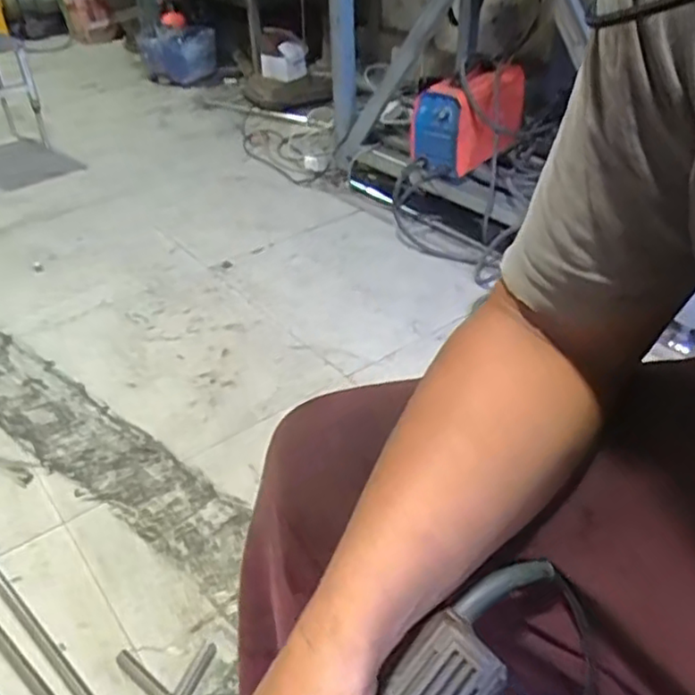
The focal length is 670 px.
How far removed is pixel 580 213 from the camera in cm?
34.5

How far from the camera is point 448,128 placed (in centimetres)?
155.3

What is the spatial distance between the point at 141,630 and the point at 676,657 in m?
0.79

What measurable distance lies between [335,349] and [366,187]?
0.73m

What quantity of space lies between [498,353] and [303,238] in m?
1.41

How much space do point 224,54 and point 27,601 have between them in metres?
2.20

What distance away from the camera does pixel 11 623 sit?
3.205ft

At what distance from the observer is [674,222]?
12.52 inches

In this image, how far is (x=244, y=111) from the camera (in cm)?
247.1

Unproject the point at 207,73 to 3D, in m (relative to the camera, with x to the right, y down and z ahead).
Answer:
(-0.522, -1.021, 2.518)

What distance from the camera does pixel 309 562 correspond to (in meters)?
0.47

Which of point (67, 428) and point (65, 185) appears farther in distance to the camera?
point (65, 185)

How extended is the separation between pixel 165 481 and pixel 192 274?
26.46 inches

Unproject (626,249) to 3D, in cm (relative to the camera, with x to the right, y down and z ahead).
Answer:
(14.1, -4.9, 34.0)

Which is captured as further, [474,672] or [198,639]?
[198,639]

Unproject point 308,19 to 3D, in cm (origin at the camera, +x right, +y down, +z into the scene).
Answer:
(-12.7, -107.4, 220.7)

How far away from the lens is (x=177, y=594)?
1.00 metres

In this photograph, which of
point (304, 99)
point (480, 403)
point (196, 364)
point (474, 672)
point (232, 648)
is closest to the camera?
point (474, 672)

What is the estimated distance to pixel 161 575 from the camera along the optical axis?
1027 mm

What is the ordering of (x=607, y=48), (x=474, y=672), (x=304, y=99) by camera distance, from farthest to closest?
(x=304, y=99), (x=474, y=672), (x=607, y=48)

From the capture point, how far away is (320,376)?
1.39 meters

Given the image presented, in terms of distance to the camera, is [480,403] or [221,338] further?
[221,338]

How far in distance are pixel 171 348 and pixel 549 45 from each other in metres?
1.69
